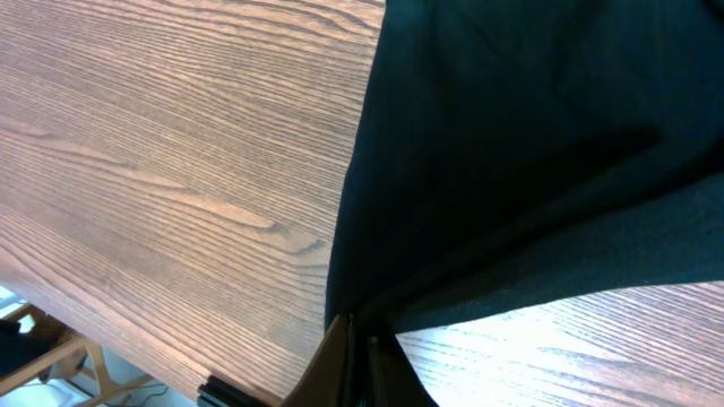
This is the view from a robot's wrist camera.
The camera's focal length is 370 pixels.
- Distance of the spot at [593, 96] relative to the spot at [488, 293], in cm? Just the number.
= 12.2
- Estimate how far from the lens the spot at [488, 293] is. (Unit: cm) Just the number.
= 22.2
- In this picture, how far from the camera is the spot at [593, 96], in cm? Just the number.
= 18.3
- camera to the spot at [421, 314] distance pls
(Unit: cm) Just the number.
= 23.5
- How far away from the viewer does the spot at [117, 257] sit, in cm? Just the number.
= 38.4
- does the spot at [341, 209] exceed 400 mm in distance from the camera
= No.
